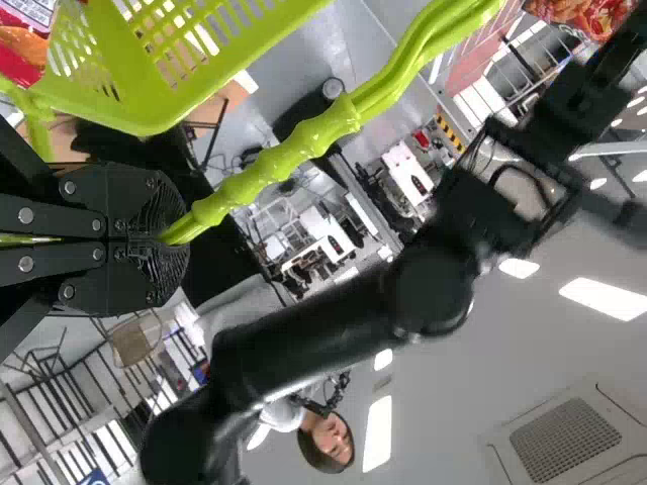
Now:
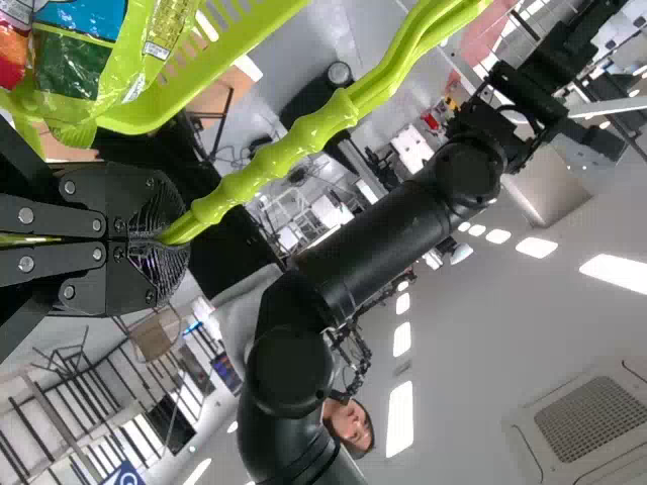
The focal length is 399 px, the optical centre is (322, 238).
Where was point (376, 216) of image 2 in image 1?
moved
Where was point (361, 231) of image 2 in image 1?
moved
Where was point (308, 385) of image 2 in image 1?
moved
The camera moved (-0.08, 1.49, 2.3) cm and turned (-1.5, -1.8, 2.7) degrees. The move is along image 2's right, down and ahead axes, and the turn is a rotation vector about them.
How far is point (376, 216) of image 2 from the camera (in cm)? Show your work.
Match in image 1: it moved, so can't triangulate
Estimated depth ≈ 40.3 cm
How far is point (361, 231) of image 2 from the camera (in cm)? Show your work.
Match in image 1: it moved, so can't triangulate
Estimated depth ≈ 39.6 cm
